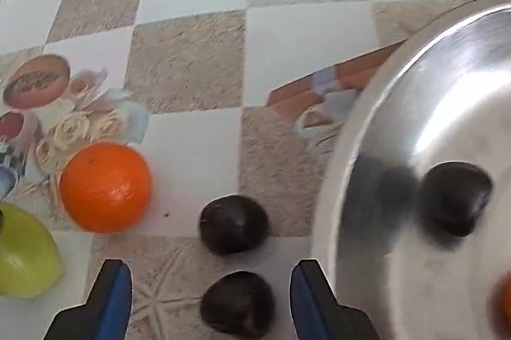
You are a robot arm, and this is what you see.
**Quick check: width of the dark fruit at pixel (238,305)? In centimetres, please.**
about 2.6 cm

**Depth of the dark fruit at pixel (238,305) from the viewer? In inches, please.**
about 5.8 in

